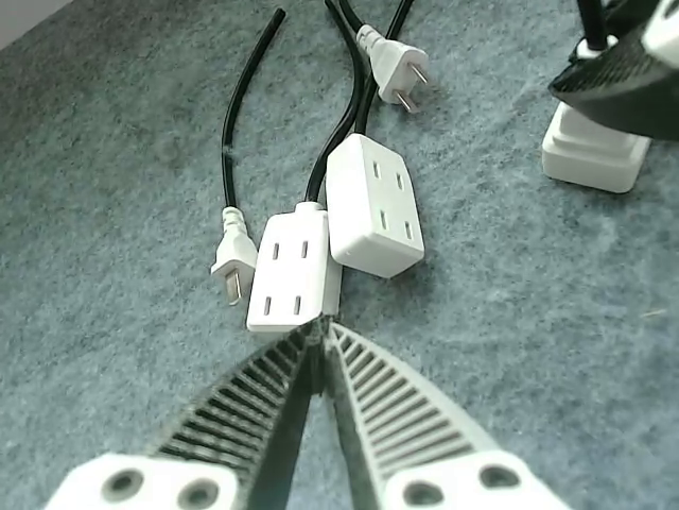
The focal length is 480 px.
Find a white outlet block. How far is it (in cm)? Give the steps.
Position in the image: (289, 278)
Edge pixels: (256, 263), (341, 272)
Apparent span = √((341 - 256)² + (272 - 263)²) = 85 px
True span ≈ 3.2 cm
Depth = focal length · true span / apparent span = 480 · 3.2 / 85 = 18.1 cm
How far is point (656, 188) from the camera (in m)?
0.16
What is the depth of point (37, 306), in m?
0.25
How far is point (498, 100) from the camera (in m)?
0.19
